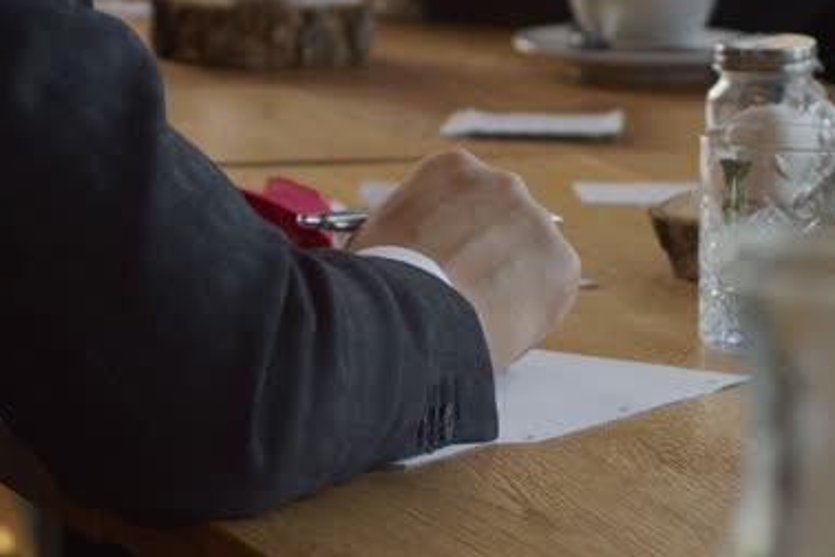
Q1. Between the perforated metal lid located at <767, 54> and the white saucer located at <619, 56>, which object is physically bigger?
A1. white saucer

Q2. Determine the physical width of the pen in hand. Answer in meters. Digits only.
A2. 0.01

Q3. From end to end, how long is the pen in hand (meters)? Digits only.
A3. 0.12

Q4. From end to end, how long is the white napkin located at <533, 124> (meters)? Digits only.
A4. 0.11

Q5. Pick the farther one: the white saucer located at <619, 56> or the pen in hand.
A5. white saucer

